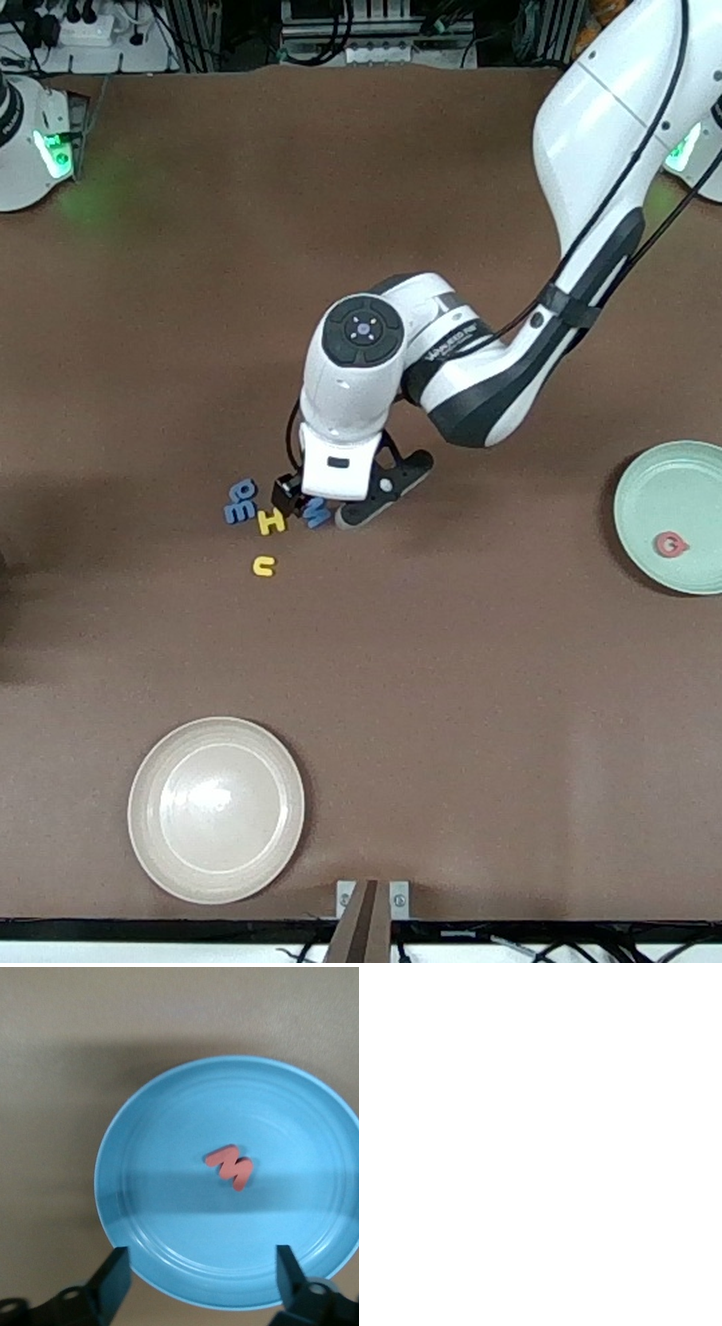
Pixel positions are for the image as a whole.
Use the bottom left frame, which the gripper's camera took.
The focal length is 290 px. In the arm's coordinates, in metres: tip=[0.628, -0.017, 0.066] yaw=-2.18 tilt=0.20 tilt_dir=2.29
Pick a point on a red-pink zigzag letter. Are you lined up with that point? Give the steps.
Red-pink zigzag letter: pixel (230, 1166)
Where the gripper would land: (211, 1198)
Gap right in the image ≈ 0.015 m
Gap up in the image ≈ 0.029 m
Image right, in the arm's axes = (cos(yaw), sin(yaw)) = (cos(-2.18), sin(-2.18)) = (-0.572, -0.820)
Image up, in the arm's axes = (-sin(yaw), cos(yaw)) = (0.820, -0.572)
Move = gap right * image right + gap up * image up = 0.015 * (-0.572, -0.820) + 0.029 * (0.820, -0.572) = (0.015, -0.029) m
Target = tip + move = (0.628, -0.017) + (0.015, -0.029) = (0.643, -0.046) m
Distance to move = sqrt(0.015^2 + (-0.029)^2) = 0.033 m
Lined up (within 0.02 m)? 0.033 >= 0.02, so no
